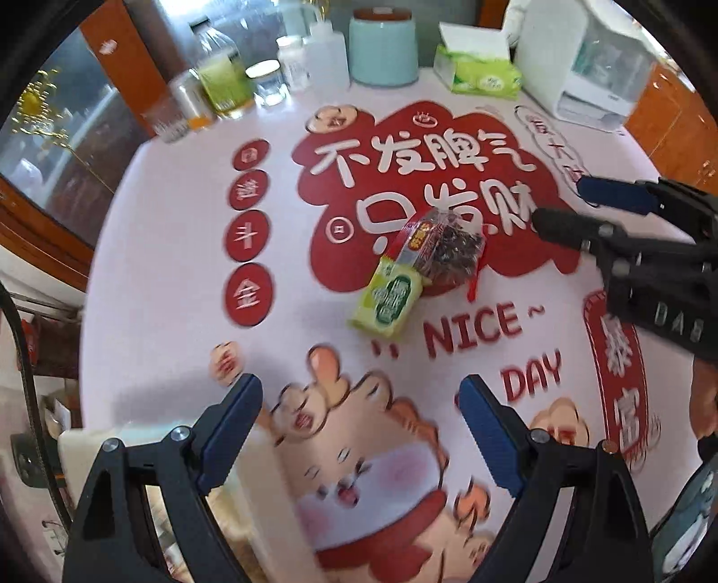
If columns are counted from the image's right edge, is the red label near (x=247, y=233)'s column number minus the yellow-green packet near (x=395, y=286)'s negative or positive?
positive

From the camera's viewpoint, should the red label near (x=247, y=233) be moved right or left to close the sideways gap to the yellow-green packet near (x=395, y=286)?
right

